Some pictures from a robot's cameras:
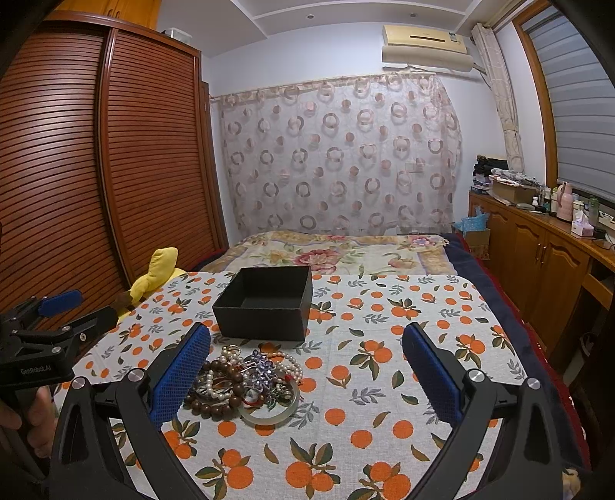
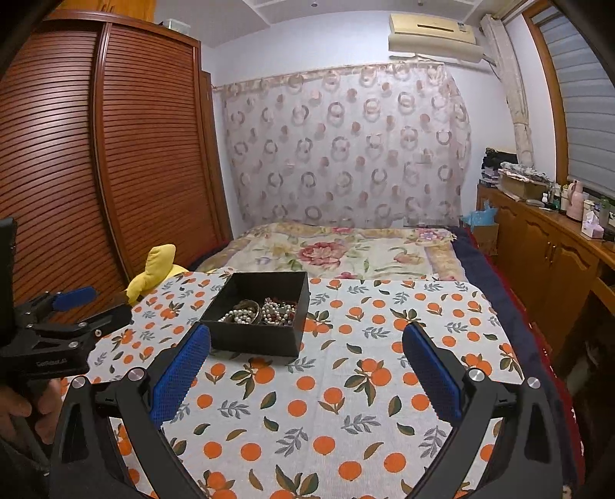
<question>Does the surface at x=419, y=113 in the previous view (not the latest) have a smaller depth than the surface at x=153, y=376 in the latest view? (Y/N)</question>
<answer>N</answer>
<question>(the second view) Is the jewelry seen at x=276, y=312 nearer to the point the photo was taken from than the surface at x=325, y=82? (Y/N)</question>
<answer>Y</answer>
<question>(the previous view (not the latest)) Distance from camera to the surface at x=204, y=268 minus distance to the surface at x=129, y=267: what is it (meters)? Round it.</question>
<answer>0.4 m</answer>
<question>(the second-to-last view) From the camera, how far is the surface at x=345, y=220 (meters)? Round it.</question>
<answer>2.2 m</answer>
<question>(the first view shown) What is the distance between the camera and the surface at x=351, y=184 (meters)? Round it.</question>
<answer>2.1 m</answer>
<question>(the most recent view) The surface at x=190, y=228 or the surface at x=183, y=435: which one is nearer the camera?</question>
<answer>the surface at x=183, y=435</answer>
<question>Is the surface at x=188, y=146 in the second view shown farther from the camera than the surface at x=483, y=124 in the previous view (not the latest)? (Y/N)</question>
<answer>N</answer>
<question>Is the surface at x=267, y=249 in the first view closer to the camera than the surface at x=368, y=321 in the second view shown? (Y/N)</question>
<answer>N</answer>
